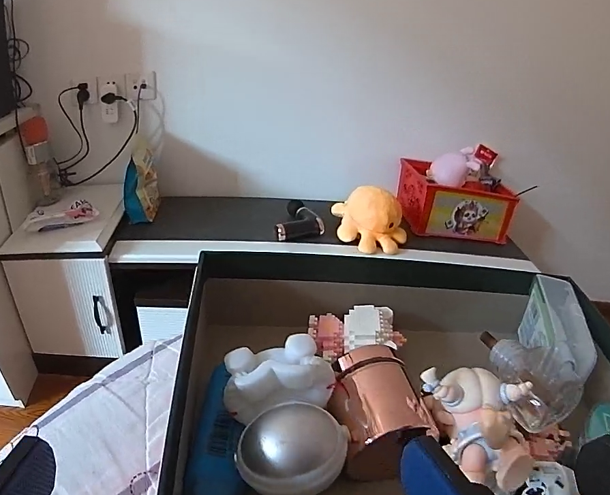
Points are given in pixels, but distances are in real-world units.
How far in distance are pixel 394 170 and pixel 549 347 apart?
3.708ft

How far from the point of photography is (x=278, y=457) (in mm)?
152

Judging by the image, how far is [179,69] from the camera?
1061 millimetres

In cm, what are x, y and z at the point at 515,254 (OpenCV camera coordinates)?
(64.7, -0.4, 117.3)

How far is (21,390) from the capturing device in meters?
0.909

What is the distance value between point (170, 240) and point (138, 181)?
0.179 metres

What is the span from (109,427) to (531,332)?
27.2 centimetres

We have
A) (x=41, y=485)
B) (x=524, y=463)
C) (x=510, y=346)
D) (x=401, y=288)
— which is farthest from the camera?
(x=401, y=288)

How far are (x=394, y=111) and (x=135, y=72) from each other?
750 mm

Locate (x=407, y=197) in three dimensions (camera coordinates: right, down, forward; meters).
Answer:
(0.307, -0.154, 1.232)

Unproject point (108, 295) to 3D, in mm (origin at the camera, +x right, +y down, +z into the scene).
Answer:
(-471, 108, 927)

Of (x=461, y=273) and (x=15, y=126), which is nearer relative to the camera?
(x=461, y=273)

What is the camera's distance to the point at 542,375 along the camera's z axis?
0.638ft

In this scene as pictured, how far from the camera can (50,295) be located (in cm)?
90.7

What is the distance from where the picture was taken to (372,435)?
16.2cm

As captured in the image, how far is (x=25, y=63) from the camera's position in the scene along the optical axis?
3.111 feet

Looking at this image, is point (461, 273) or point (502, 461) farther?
point (461, 273)

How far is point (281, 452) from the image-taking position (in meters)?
0.153

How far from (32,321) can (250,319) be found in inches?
38.50

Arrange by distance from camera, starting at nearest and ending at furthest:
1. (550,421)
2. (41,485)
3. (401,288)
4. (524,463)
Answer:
(41,485), (524,463), (550,421), (401,288)

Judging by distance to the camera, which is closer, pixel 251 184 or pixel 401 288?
pixel 401 288

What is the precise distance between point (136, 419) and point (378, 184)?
119.8cm

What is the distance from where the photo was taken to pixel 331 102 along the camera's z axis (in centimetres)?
117.2
